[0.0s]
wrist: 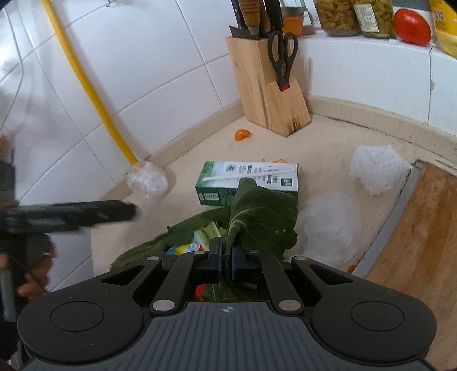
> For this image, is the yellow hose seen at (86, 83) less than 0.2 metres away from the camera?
nope
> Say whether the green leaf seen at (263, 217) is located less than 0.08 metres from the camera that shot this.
nope
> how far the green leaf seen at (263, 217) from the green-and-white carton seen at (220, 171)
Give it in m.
0.144 metres
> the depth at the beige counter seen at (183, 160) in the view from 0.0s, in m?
0.478 metres
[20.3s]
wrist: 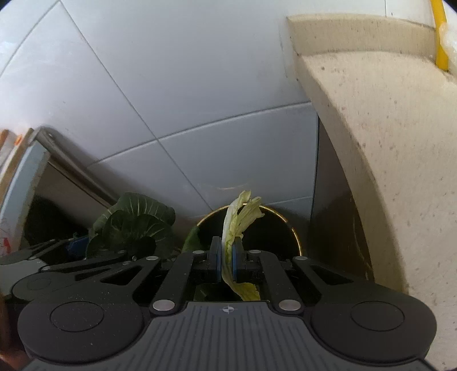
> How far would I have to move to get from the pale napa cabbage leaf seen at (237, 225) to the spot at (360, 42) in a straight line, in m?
0.221 metres
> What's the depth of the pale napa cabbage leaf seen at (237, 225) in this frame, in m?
0.153 metres
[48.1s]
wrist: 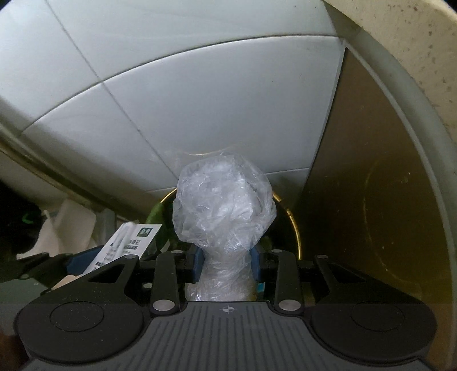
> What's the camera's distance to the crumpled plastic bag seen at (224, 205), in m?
0.126 metres
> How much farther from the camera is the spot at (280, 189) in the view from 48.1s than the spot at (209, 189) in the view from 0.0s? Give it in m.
0.137 metres
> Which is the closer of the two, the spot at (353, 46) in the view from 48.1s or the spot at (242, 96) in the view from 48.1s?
the spot at (353, 46) in the view from 48.1s
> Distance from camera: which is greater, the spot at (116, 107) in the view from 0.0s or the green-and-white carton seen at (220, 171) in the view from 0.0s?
the spot at (116, 107) in the view from 0.0s
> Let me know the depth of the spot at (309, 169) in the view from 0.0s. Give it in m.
0.311 metres
